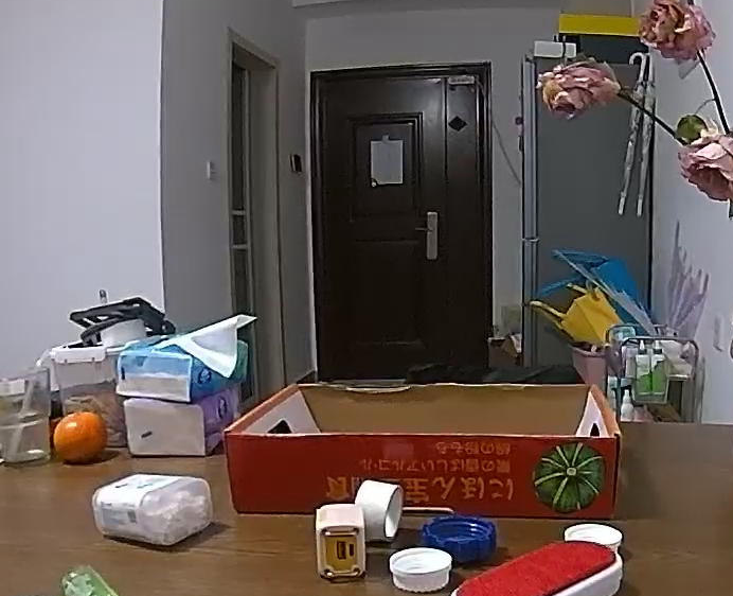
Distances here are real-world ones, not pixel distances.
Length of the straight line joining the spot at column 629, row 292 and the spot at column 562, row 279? I get 0.43 m.
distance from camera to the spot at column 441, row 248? Roughly 5.17 m from the viewpoint.
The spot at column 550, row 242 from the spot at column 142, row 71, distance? Roughly 1.87 m.
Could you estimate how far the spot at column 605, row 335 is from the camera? Roughly 2.84 m from the viewpoint.
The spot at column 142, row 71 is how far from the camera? The spot at column 142, row 71 sits about 3.13 m away.
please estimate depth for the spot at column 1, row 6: Close to 3.22 m.
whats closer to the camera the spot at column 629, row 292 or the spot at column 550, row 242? That would be the spot at column 629, row 292.
